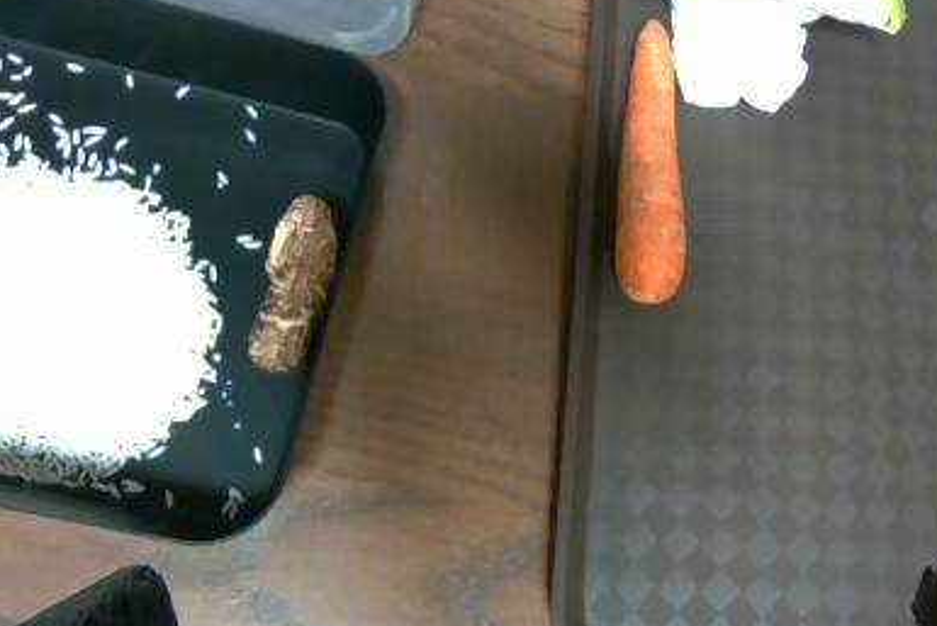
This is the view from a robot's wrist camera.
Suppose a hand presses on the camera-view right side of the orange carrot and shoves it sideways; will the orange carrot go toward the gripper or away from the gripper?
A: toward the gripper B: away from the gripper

A

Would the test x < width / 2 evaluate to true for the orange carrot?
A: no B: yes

A

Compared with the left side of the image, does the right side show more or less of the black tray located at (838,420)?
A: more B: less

A

